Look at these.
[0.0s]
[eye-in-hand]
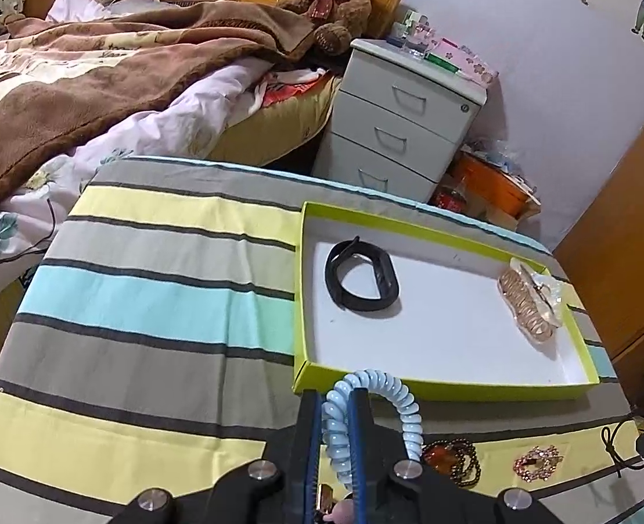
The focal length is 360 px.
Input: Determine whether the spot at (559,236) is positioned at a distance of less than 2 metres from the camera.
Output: yes
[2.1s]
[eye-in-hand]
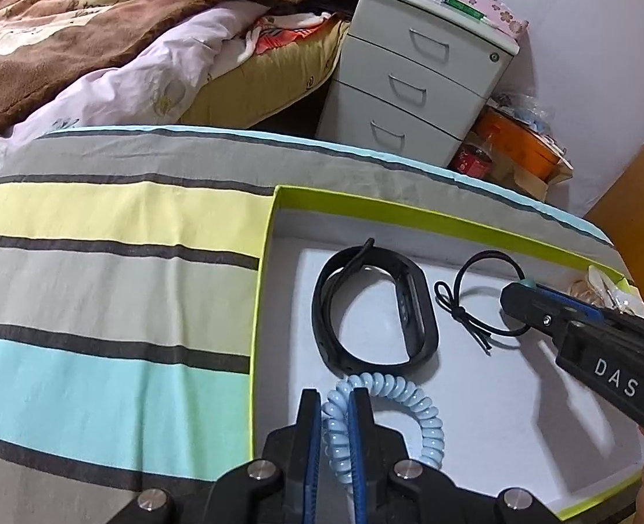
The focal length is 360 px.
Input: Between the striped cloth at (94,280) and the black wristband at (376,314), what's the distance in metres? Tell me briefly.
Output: Just about 0.134 metres.
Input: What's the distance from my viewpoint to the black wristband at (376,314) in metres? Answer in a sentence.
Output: I'd estimate 0.165 metres.
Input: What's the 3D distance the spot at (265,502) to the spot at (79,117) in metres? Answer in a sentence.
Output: I get 0.416 metres.
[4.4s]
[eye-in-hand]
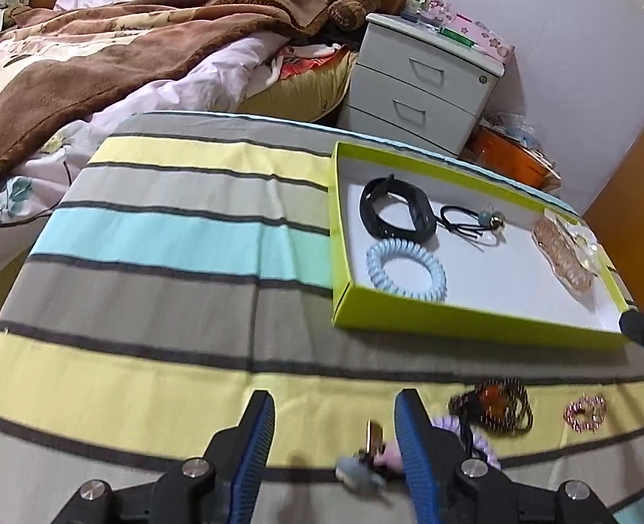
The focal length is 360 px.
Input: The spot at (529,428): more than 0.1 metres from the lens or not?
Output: yes
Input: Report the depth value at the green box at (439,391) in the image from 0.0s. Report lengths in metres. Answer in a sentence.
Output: The camera is 0.203 metres from the green box at (439,391) in the image from 0.0s.
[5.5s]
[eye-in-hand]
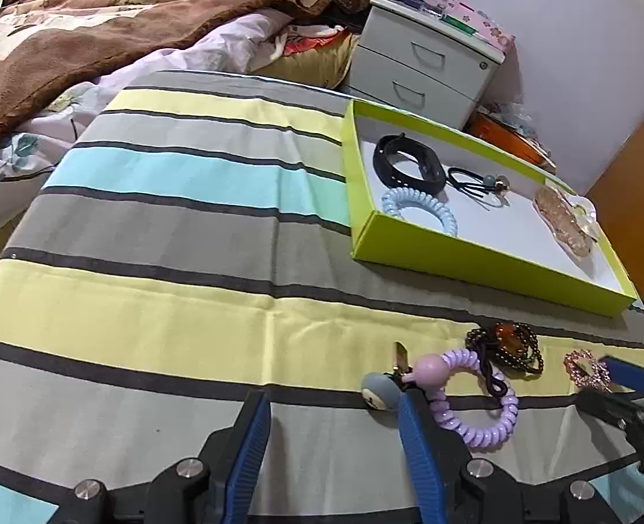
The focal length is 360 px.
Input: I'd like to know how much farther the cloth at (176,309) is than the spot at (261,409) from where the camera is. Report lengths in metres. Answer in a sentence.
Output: That's about 0.049 metres.
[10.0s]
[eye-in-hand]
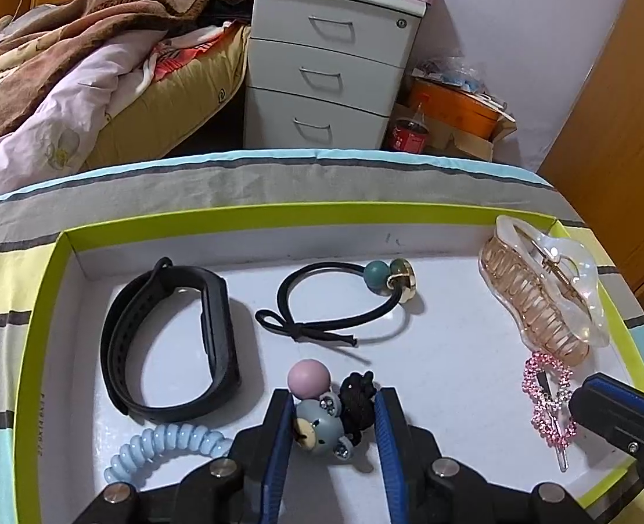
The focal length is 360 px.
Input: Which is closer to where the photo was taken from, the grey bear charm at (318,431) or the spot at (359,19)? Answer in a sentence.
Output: The grey bear charm at (318,431) is the nearer one.
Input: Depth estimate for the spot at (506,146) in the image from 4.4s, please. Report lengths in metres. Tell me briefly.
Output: Close to 1.078 metres.
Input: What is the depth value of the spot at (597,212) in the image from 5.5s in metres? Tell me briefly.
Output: 1.034 metres from the camera.
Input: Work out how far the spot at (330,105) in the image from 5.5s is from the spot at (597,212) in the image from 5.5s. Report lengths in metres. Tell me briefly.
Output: Close to 1.239 metres.
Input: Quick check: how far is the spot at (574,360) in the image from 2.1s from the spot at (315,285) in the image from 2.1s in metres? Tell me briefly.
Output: Approximately 0.108 metres.
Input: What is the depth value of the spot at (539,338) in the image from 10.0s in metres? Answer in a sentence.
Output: I'd estimate 0.154 metres.
